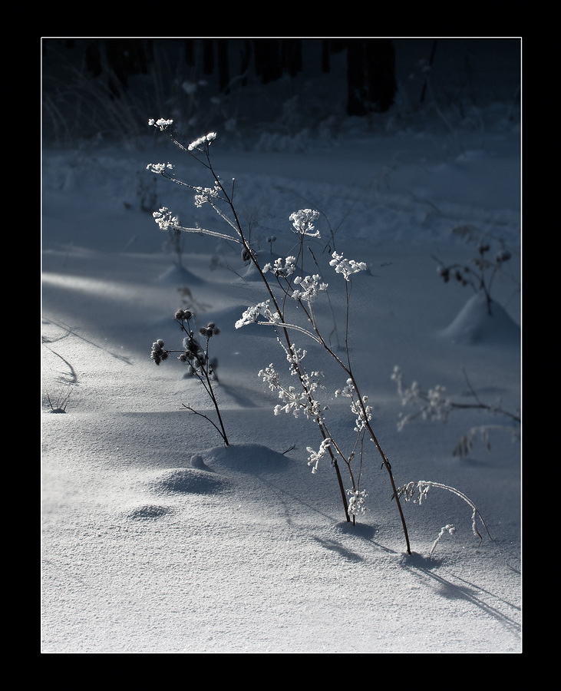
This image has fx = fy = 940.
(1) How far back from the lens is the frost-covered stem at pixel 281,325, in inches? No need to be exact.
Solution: about 65 in
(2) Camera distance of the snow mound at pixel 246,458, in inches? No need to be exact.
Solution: about 71 in
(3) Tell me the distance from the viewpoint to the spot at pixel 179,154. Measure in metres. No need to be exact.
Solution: about 1.89 m
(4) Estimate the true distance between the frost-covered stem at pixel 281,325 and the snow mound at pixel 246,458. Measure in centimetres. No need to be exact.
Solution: about 30 cm
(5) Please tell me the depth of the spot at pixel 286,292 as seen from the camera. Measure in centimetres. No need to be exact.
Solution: about 174 cm
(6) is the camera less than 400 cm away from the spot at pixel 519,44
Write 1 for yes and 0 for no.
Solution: 1
